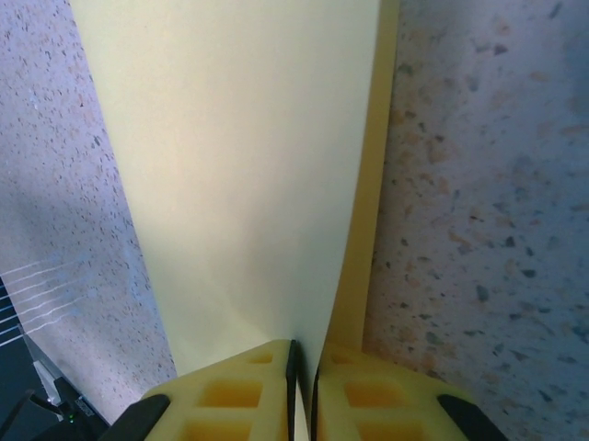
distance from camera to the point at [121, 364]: 24.5cm.
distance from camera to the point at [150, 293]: 16.9cm.
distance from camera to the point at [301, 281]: 9.1cm.
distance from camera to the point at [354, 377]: 6.9cm.
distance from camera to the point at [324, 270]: 8.4cm.
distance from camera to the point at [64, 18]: 13.5cm.
